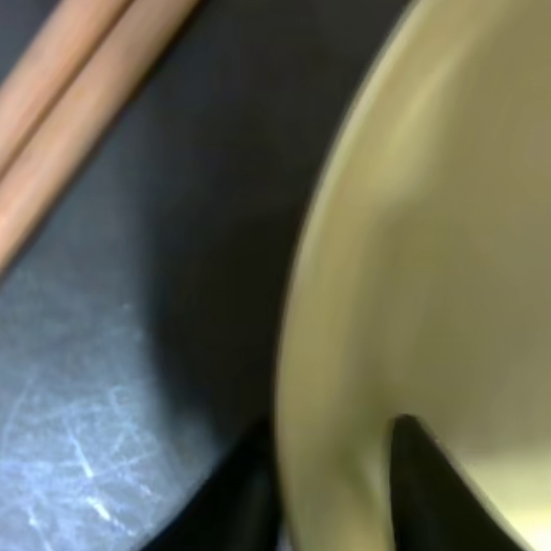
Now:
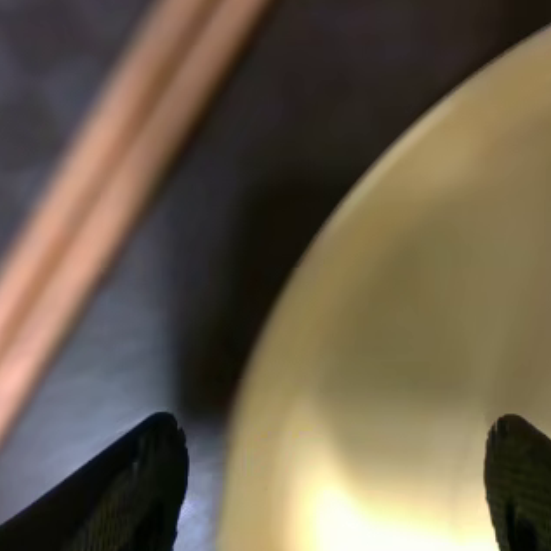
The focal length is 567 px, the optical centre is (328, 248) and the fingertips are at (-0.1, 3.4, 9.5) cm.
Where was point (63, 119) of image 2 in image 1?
out of view
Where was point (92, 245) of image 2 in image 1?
[11, 212]
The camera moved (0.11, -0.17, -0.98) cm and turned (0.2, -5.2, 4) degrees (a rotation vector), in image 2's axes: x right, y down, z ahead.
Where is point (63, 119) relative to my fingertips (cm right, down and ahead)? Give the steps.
Match in image 1: out of view, so can't triangulate
Depth by eye: about 9.6 cm
Right of the camera = (x - centre x) * depth / focal length = (63 - 328) * 9.6 / 567 = -4.5 cm
Down from the camera = (y - centre y) * depth / focal length = (119 - 248) * 9.6 / 567 = -2.2 cm
Offset = (right, down, depth) - fingertips = (-4.5, -2.2, 9.6) - (-0.1, 3.4, 9.5) = (-4.4, -5.6, 0.1) cm
Between the fingers? no
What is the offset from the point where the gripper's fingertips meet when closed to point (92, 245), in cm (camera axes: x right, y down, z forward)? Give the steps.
Match in image 1: (11, 212)
Lens distortion: small, but the point shifts too little to triangulate reliably
Depth by eye: about 10.0 cm
Right of the camera = (x - centre x) * depth / focal length = (92 - 328) * 10.0 / 567 = -4.2 cm
Down from the camera = (y - centre y) * depth / focal length = (245 - 248) * 10.0 / 567 = -0.1 cm
Offset = (right, down, depth) - fingertips = (-4.2, -0.1, 10.0) - (-0.1, 3.4, 9.5) = (-4.1, -3.5, 0.5) cm
Between the fingers? no
